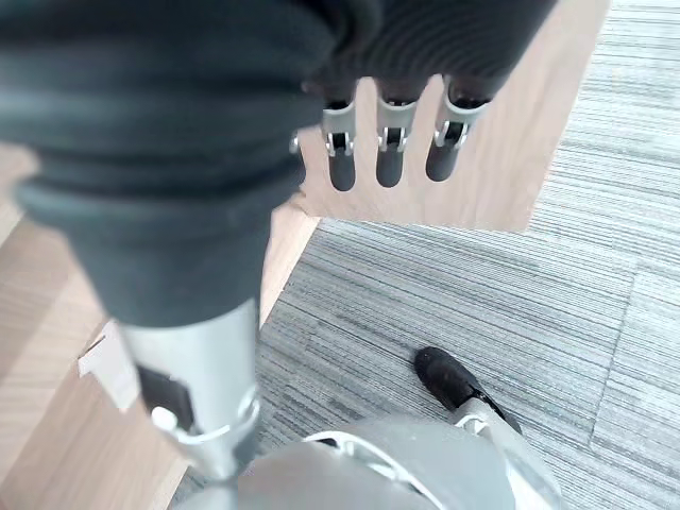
Operator: Given the surface at (308, 288) and the surface at (496, 109), return the one farther from the camera. Answer in a sentence.
Robot: The surface at (308, 288) sits farther back.
Operator: For this image, determine the depth of the surface at (156, 471). Roughly is fine. Tell me briefly.
Robot: Around 47 cm.
Operator: Find the depth of the surface at (471, 469). Roughly is fine. Tell me briefly.
Robot: Close to 20 cm.
Operator: What's the 3D distance the surface at (141, 289) to the surface at (418, 308)? Roughly is fine. Tell me briefly.
Robot: Roughly 59 cm.
Operator: how far away is the surface at (496, 109) from the surface at (28, 176)
Roughly is fine. Tell me briefly.
Robot: 38 cm
Operator: How far from the camera would you say the surface at (141, 289) is? Roughly is fine. Tell me briefly.
Robot: 6 cm from the camera.
Operator: Along the viewing direction, how far away is the surface at (28, 176)? Roughly is fine. Tell me briefly.
Robot: Close to 5 cm.
